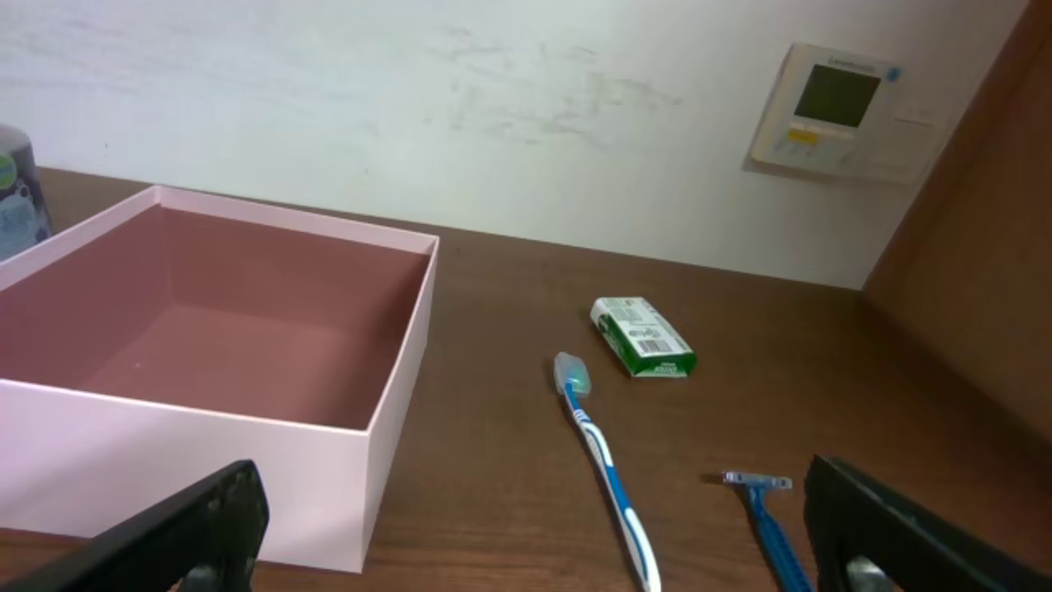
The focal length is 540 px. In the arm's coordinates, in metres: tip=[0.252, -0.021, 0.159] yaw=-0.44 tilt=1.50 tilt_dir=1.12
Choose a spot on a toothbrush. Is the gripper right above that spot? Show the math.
Toothbrush: at (571, 372)
Going straight down, the gripper lands: below the image
Error right in the image ≈ 0.065 m
Error up in the image ≈ 0.254 m
Image right, in the arm's axes = (cos(yaw), sin(yaw)) = (cos(-0.44), sin(-0.44)) = (0.905, -0.426)
Image up, in the arm's axes = (-sin(yaw), cos(yaw)) = (0.426, 0.905)
Move = error right × image right + error up × image up = 0.065 × (0.905, -0.426) + 0.254 × (0.426, 0.905) = (0.167, 0.202) m
New position = tip + move = (0.252, -0.021) + (0.167, 0.202) = (0.419, 0.181) m
Distance to move = √(0.167² + 0.202²) = 0.262 m
Lined up (within 0.02 m)? 0.262 ≥ 0.02, so no
